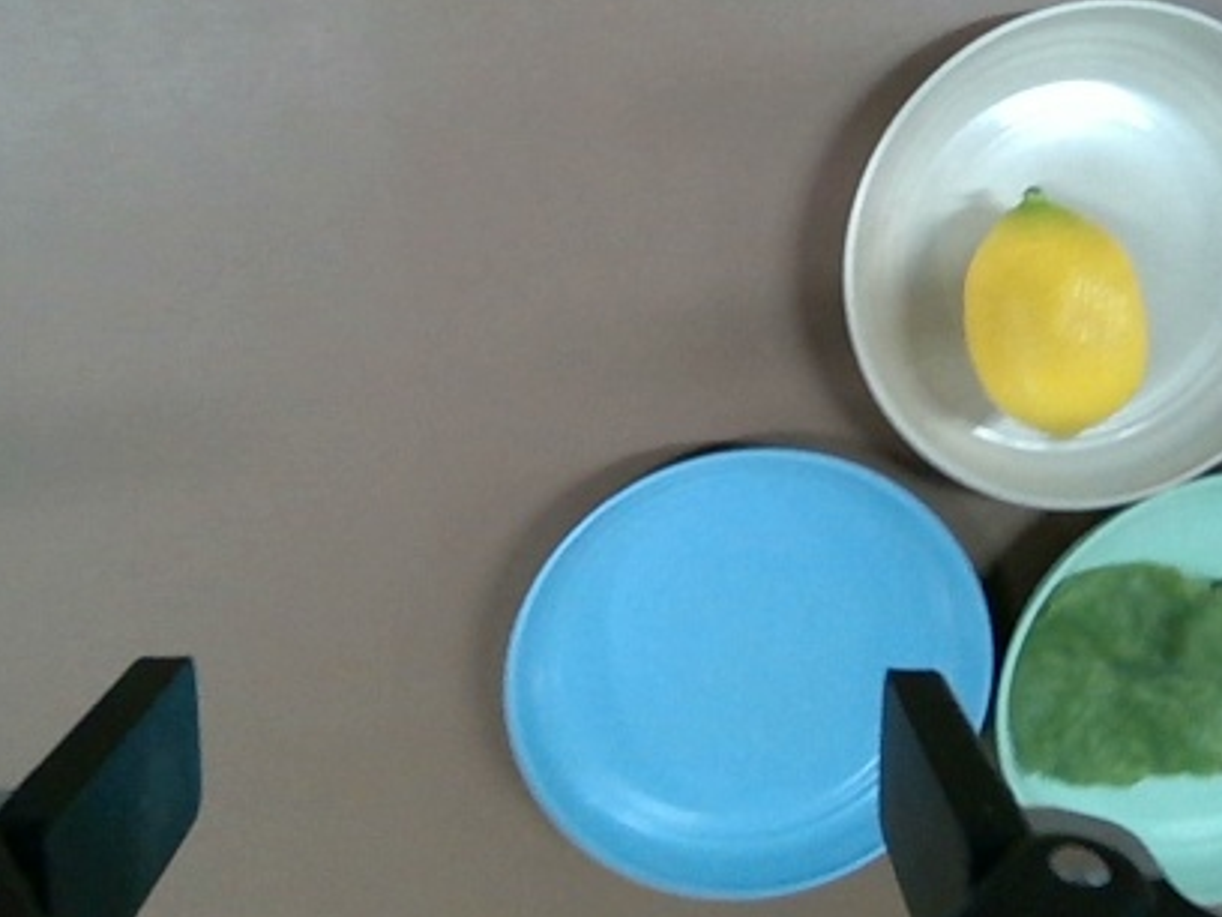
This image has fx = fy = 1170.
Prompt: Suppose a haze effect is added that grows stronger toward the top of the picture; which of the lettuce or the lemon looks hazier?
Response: the lemon

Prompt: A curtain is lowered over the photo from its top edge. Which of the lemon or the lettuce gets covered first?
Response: the lemon

